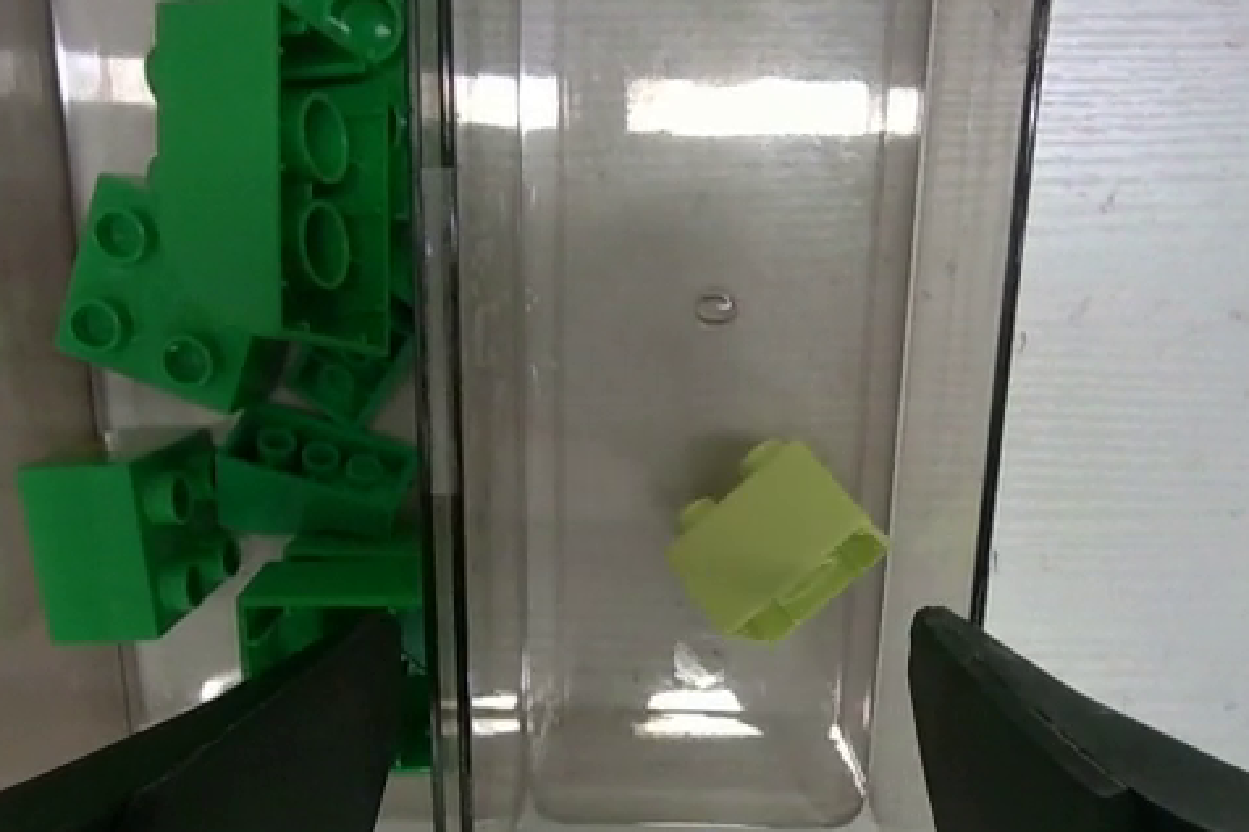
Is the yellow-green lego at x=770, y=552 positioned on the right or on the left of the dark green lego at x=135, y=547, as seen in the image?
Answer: right
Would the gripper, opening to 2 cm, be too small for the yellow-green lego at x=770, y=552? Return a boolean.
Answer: true
